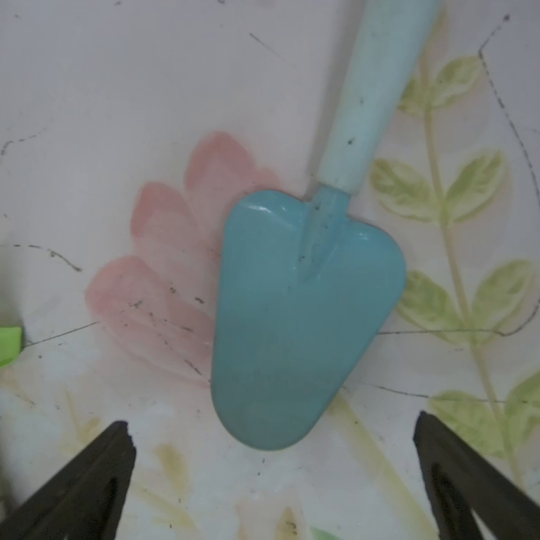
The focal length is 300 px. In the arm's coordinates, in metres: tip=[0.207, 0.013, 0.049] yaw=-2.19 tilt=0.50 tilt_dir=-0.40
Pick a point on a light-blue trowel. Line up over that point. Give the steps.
Light-blue trowel: at (306, 328)
Spot straight below the gripper: (279, 402)
Gap right in the image ~ 0.010 m
Gap up in the image ~ 0.027 m
Image right, in the arm's axes = (cos(yaw), sin(yaw)) = (cos(-2.19), sin(-2.19)) = (-0.580, -0.814)
Image up, in the arm's axes = (-sin(yaw), cos(yaw)) = (0.814, -0.580)
Move = gap right * image right + gap up * image up = 0.010 * (-0.580, -0.814) + 0.027 * (0.814, -0.580) = (0.016, -0.024) m
New position = tip + move = (0.207, 0.013) + (0.016, -0.024) = (0.223, -0.011) m
Length of the move = sqrt(0.016**2 + (-0.024)**2) = 0.029 m
Lined up to begin with (within 0.02 m)? 0.029 >= 0.02, so no
